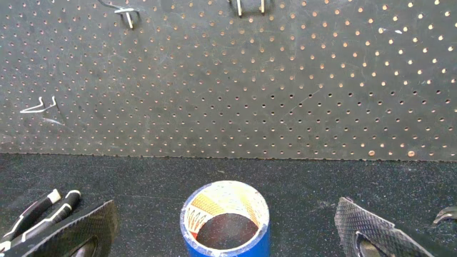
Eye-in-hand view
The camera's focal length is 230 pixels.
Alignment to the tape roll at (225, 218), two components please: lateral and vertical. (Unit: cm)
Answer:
Left by 0.5 centimetres; down by 15.4 centimetres.
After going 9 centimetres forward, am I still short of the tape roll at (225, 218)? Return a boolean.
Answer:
True
